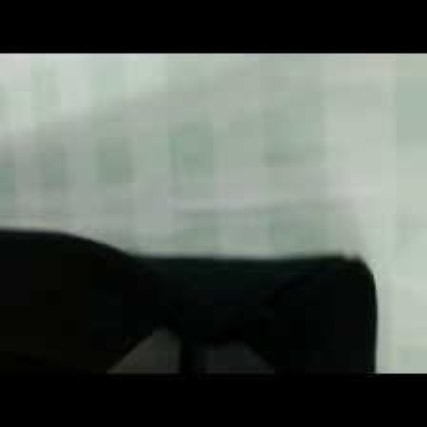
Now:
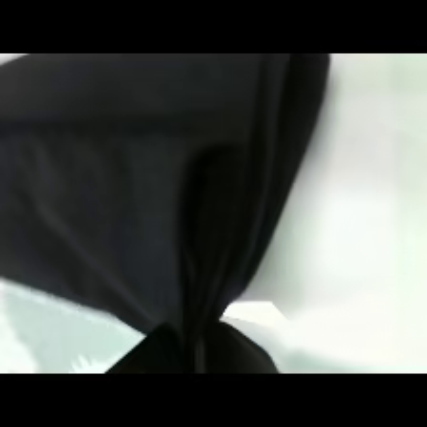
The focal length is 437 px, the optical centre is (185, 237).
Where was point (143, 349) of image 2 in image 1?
on the gripper
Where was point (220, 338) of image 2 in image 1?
on the gripper
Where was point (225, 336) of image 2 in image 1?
on the gripper
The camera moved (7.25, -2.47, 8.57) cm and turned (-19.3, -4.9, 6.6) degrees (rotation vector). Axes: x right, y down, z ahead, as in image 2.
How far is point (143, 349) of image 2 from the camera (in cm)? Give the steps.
In image 1: it moves with the camera, so can't triangulate
Depth by eye ~ 14.8 cm
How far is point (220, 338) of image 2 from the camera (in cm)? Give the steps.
In image 1: it moves with the camera, so can't triangulate
Depth by eye ~ 15.9 cm
